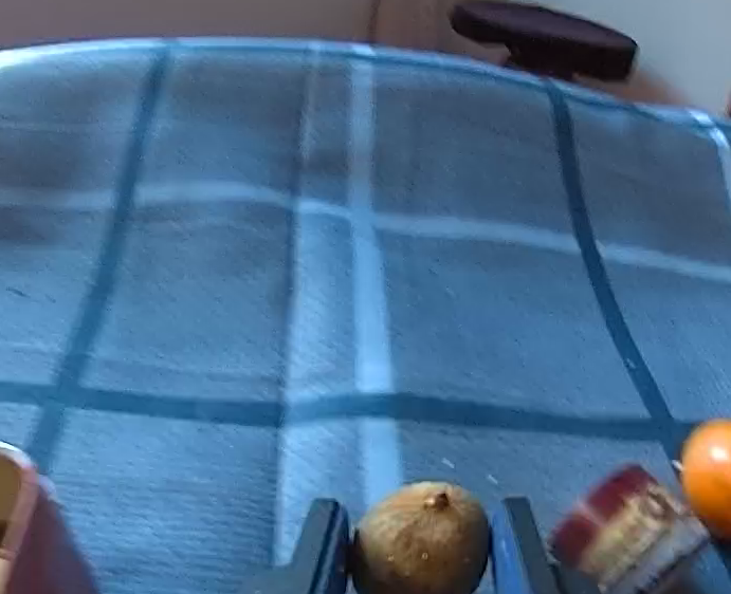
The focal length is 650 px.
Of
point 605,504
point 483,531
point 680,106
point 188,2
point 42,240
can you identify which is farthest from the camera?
point 680,106

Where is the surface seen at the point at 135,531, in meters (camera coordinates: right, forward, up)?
(-0.061, 0.155, -0.060)

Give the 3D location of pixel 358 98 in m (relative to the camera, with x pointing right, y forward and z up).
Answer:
(-0.005, 0.301, 0.095)

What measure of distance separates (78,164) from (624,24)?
7.563ft

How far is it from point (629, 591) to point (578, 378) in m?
0.100

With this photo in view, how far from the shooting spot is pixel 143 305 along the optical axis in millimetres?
226

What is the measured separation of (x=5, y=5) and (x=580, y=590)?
4.114 feet

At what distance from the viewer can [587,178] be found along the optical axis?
0.303 m

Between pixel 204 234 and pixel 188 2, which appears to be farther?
pixel 188 2

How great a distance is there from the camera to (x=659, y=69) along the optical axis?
2.104m

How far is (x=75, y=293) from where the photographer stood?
228mm

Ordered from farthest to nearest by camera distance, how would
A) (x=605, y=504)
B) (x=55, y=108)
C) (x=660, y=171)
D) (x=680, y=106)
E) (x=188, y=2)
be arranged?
1. (x=680, y=106)
2. (x=188, y=2)
3. (x=660, y=171)
4. (x=55, y=108)
5. (x=605, y=504)

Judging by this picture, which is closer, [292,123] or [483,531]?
[483,531]

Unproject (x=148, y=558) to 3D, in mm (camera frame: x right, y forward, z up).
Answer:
(-56, 148, -65)

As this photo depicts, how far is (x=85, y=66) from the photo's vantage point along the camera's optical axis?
0.296 meters

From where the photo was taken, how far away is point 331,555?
99 millimetres

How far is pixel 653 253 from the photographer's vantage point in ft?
0.942

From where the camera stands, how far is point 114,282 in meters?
0.234

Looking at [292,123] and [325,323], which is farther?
[292,123]

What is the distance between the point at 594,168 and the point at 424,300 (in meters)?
0.134

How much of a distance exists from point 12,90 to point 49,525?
0.843ft

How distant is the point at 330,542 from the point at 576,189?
241 millimetres

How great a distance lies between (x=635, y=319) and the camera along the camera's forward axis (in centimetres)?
25.3
